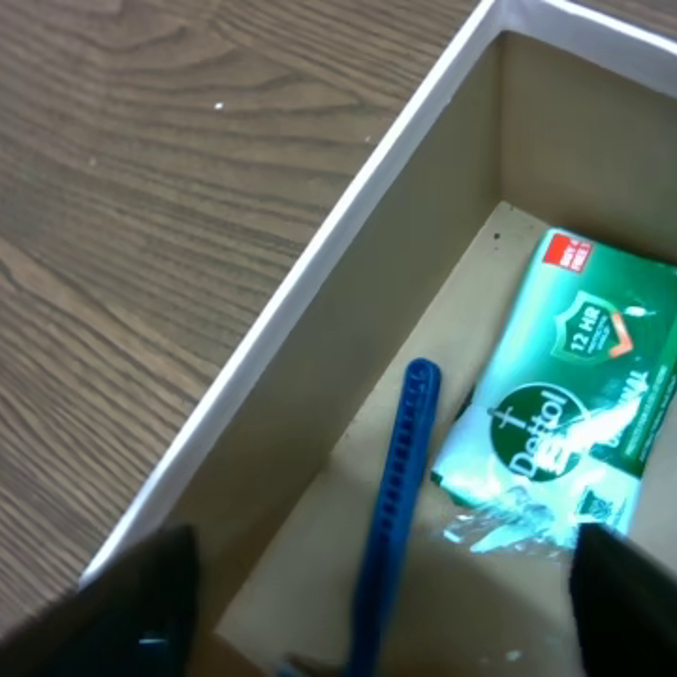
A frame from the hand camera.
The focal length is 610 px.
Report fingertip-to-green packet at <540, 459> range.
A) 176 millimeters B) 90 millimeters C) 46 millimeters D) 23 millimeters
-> B) 90 millimeters
